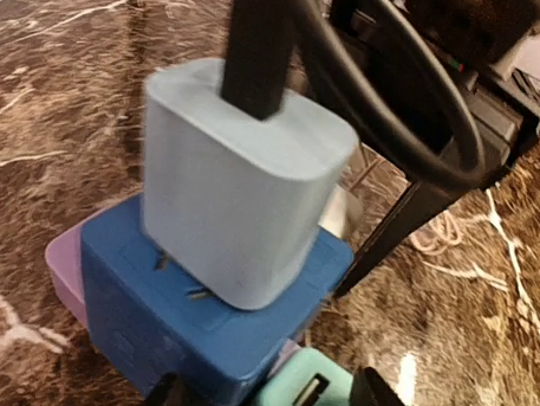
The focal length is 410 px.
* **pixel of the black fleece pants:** Not visible
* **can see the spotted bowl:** Nope
